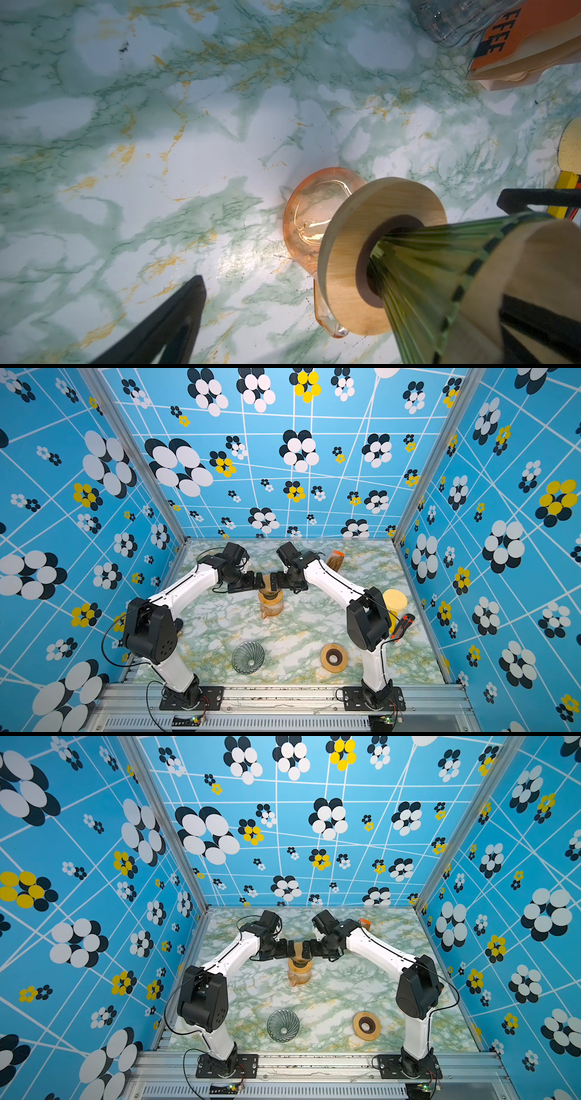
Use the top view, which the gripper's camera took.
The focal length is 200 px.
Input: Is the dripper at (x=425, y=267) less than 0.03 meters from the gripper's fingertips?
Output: No.
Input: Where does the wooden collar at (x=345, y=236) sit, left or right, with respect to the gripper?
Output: right
